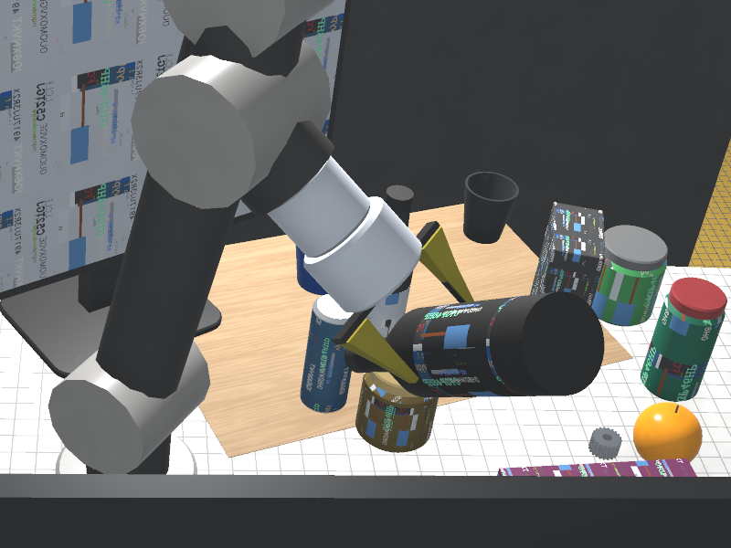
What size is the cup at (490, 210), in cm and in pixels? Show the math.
Actual size: about 9.7 cm
Edges: (489, 243), (492, 172)
Size in pixels = sqrt((492 - 489)^2 + (243 - 172)^2) = 71 px
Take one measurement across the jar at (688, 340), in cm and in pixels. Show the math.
Actual size: about 7.0 cm
Edges: (654, 329), (713, 349)
Size in pixels = sqrt((713 - 654)^2 + (349 - 329)^2) = 62 px
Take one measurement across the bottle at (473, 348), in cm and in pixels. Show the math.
Actual size: about 7.4 cm
Edges: (471, 301), (476, 396)
Size in pixels = sqrt((476 - 471)^2 + (396 - 301)^2) = 95 px
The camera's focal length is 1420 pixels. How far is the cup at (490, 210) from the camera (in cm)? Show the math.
Depth = focal length * actual size / size in pixels = 1420 * 9.7 / 71 = 194.0 cm
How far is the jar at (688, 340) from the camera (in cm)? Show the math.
Depth = focal length * actual size / size in pixels = 1420 * 7.0 / 62 = 160.3 cm
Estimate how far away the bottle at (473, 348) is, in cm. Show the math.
Depth = focal length * actual size / size in pixels = 1420 * 7.4 / 95 = 110.6 cm
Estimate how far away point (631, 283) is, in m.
1.746
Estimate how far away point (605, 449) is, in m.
1.578
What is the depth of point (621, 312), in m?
1.773
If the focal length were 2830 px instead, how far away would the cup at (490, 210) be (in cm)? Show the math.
Depth = focal length * actual size / size in pixels = 2830 * 9.7 / 71 = 386.6 cm
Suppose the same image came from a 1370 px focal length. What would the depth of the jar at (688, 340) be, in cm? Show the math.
Depth = focal length * actual size / size in pixels = 1370 * 7.0 / 62 = 154.7 cm
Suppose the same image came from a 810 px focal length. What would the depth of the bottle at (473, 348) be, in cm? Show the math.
Depth = focal length * actual size / size in pixels = 810 * 7.4 / 95 = 63.1 cm
